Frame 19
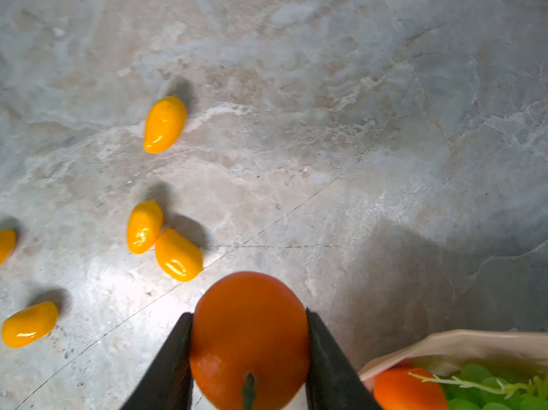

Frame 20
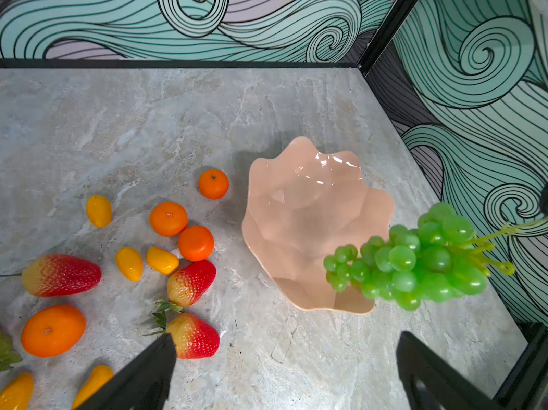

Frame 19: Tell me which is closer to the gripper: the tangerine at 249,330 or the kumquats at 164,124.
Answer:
the tangerine
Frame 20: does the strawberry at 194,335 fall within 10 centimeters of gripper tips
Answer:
no
